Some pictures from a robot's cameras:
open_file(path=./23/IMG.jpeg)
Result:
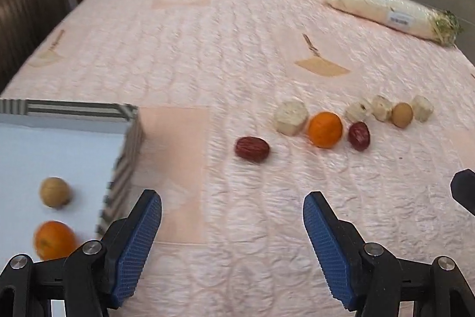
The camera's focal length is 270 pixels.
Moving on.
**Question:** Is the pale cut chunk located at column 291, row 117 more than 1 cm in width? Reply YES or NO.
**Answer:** YES

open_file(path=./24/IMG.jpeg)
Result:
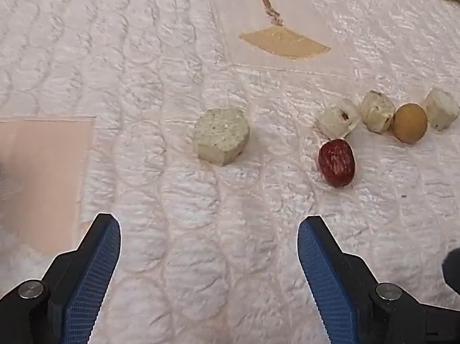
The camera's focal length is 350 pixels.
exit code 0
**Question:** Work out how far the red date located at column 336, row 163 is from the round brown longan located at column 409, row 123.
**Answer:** 7.1 cm

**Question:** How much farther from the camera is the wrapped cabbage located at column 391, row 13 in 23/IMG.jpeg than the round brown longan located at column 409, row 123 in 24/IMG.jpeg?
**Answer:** 19.0 cm

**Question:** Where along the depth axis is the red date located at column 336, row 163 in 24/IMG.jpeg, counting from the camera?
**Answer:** 18.7 cm

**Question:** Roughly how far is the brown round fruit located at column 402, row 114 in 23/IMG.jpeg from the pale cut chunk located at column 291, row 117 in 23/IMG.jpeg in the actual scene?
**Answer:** 13.1 cm

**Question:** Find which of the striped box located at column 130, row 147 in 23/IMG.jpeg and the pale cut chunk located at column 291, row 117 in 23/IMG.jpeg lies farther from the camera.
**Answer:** The pale cut chunk

